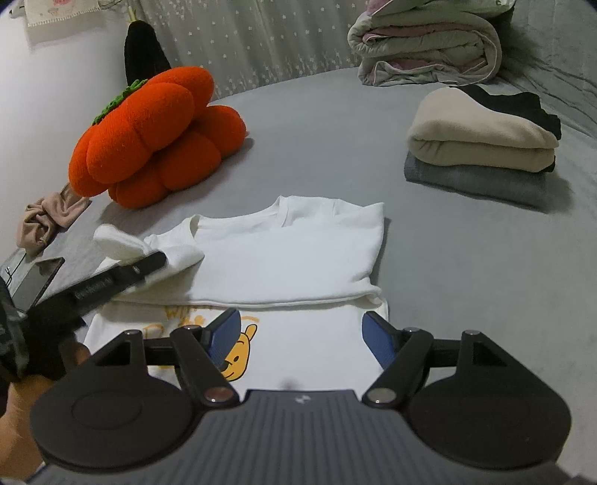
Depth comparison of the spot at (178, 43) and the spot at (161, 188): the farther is the spot at (178, 43).
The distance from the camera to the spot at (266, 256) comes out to 11.4 inches.
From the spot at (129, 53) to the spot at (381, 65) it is 88.1 inches.
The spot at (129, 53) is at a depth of 63.0 inches.
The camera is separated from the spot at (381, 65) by 27.5 inches.
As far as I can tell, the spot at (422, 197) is 12.0 inches from the camera.
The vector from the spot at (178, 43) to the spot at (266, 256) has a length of 100.7 inches.
